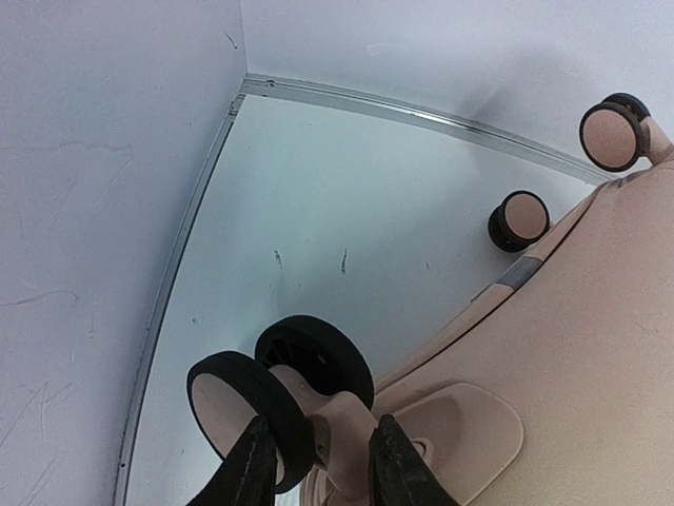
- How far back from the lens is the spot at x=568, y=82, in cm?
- The spot at x=568, y=82 sits about 32.7 cm away.
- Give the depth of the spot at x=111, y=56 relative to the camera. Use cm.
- The depth is 16.8 cm.
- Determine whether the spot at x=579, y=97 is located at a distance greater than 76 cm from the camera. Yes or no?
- no
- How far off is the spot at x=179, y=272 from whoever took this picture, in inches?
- Depth: 12.6 in.
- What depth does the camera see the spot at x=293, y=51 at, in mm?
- It's about 381 mm away.
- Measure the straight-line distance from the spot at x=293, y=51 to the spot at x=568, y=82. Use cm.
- It comes to 32.9 cm.
